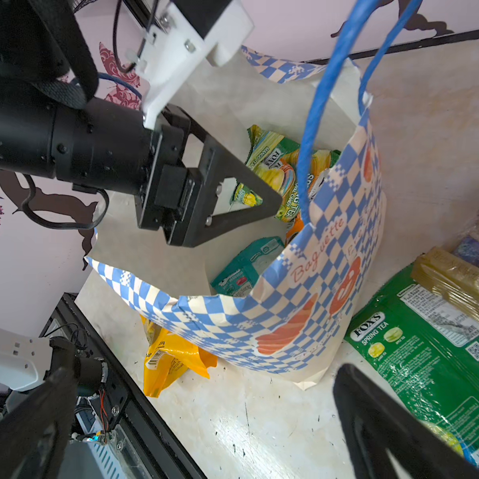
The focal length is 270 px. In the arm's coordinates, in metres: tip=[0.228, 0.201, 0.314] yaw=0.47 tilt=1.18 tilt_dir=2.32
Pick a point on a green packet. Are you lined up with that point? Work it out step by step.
Green packet: pixel (426, 346)
Going straight down, the gripper lands at: (358, 423)
Gap right in the picture ≈ 0.087 m
Gap up in the picture ≈ 0.057 m
Picture right, in the arm's axes = (cos(yaw), sin(yaw)) = (cos(0.47), sin(0.47)) = (0.892, 0.453)
Picture up, in the arm's axes = (-sin(yaw), cos(yaw)) = (-0.453, 0.892)
Move = gap right * picture right + gap up * picture up = 0.087 * (0.892, 0.453) + 0.057 * (-0.453, 0.892) = (0.052, 0.090) m
Target = tip + move = (0.228, 0.201) + (0.052, 0.090) = (0.280, 0.291) m
Distance to move = sqrt(0.052^2 + 0.090^2) = 0.104 m
Lined up (within 0.02 m)? 0.104 >= 0.02, so no
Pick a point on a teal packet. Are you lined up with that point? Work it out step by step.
Teal packet: pixel (234, 282)
Going straight down, the gripper lands at: (358, 423)
Gap right in the picture ≈ -0.125 m
Gap up in the picture ≈ 0.181 m
Picture right, in the arm's axes = (cos(yaw), sin(yaw)) = (cos(0.47), sin(0.47)) = (0.892, 0.453)
Picture up, in the arm's axes = (-sin(yaw), cos(yaw)) = (-0.453, 0.892)
Move = gap right * picture right + gap up * picture up = -0.125 * (0.892, 0.453) + 0.181 * (-0.453, 0.892) = (-0.193, 0.105) m
Target = tip + move = (0.228, 0.201) + (-0.193, 0.105) = (0.035, 0.306) m
Distance to move = sqrt((-0.193)^2 + 0.105^2) = 0.220 m
Lined up (within 0.02 m)? 0.220 >= 0.02, so no
